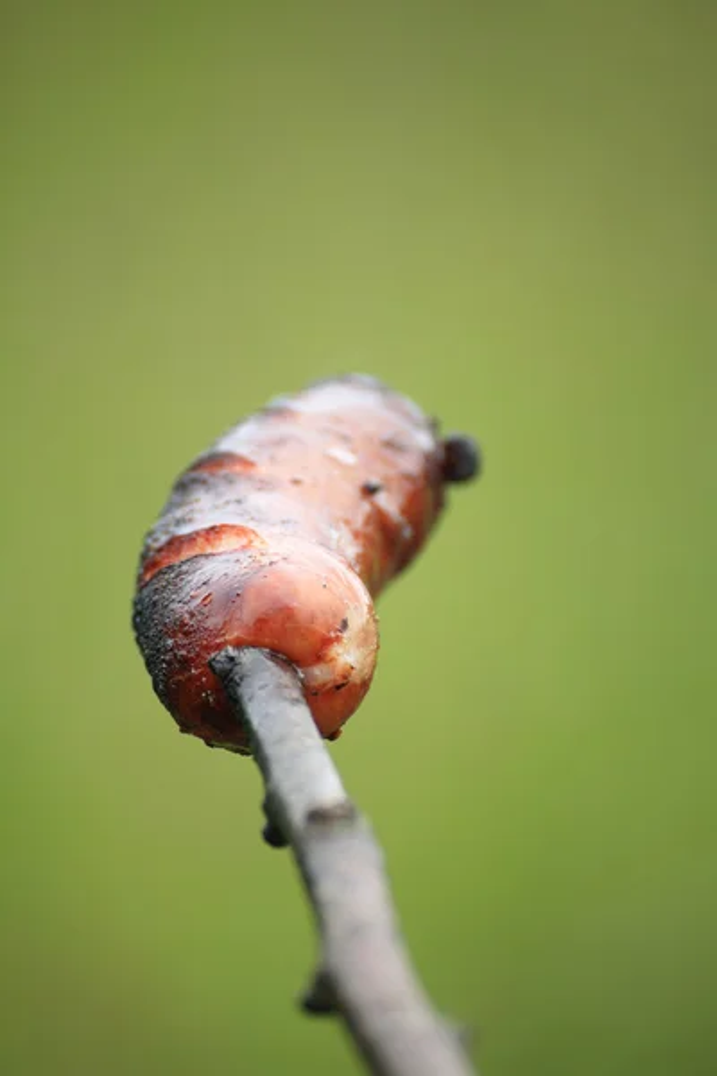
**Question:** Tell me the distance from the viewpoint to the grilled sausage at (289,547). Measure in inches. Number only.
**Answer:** 13.5

